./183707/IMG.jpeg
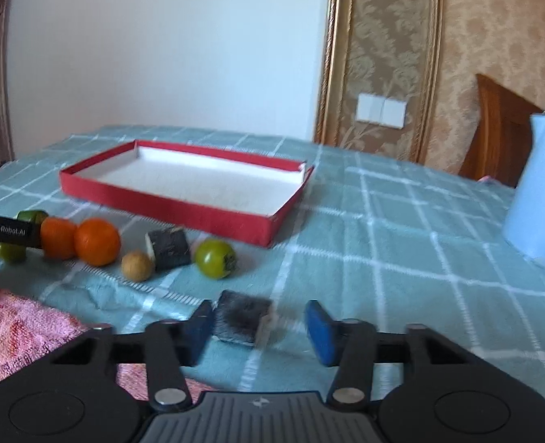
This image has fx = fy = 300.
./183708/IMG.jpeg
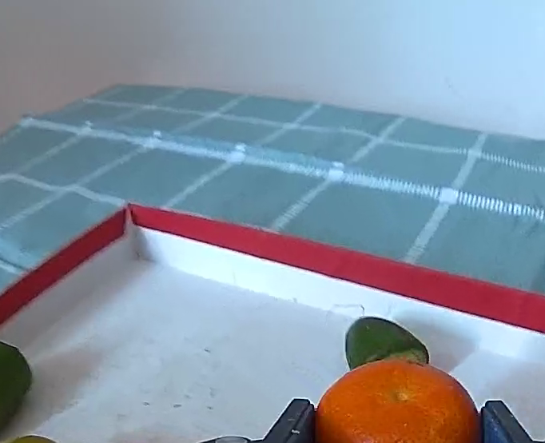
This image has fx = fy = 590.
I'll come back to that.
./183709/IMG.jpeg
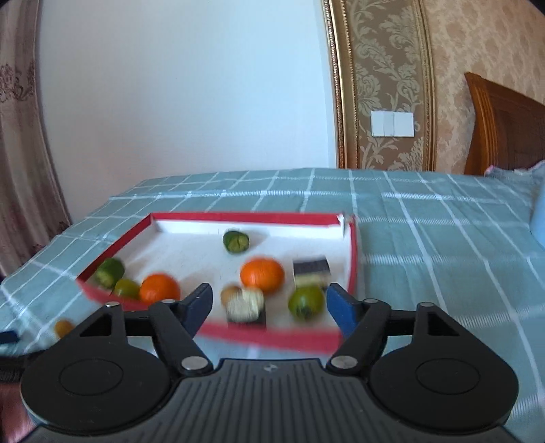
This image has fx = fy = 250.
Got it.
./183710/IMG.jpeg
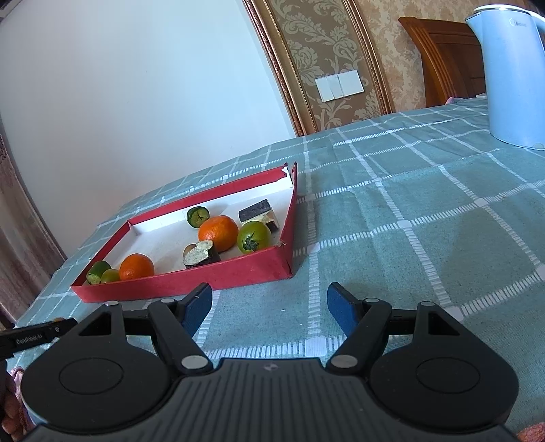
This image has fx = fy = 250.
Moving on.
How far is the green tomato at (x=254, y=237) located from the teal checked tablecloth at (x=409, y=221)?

About 14.2 centimetres.

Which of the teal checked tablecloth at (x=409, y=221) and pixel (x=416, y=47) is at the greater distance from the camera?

Pixel (x=416, y=47), I'd say.

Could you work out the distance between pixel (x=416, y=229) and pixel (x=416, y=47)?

Somewhere around 109.2 centimetres.

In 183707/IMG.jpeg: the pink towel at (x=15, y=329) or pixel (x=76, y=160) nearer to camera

the pink towel at (x=15, y=329)

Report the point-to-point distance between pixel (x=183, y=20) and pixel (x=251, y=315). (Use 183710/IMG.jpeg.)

My estimate is 99.1 centimetres.

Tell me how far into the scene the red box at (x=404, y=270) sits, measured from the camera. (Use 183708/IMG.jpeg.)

27.4 centimetres.

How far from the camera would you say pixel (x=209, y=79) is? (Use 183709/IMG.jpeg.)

Approximately 74.5 centimetres.

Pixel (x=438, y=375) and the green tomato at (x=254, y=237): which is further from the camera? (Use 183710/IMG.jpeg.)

That's the green tomato at (x=254, y=237).

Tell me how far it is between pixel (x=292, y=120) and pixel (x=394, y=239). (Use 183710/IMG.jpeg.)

My estimate is 70.5 centimetres.

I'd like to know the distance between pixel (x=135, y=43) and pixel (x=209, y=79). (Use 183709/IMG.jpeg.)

They're about 35.4 centimetres apart.

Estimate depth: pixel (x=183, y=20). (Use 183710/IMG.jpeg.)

I'd say 65.3 centimetres.

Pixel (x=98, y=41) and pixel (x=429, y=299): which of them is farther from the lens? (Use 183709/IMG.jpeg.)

I think pixel (x=98, y=41).

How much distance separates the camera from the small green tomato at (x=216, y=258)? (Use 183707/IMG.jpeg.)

Looks like 23.6 centimetres.

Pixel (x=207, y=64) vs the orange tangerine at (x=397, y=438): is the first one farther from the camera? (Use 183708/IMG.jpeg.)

Yes

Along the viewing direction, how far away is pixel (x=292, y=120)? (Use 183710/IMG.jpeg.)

Depth: 79.5 centimetres.

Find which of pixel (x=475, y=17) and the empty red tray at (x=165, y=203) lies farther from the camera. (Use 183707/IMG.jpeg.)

Looks like pixel (x=475, y=17).

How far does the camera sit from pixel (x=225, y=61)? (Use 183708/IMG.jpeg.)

Approximately 83.4 centimetres.

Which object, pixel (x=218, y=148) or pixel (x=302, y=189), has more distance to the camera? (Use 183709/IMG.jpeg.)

I think pixel (x=218, y=148).

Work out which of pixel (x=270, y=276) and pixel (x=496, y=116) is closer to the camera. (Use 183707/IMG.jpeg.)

Pixel (x=270, y=276) is closest.

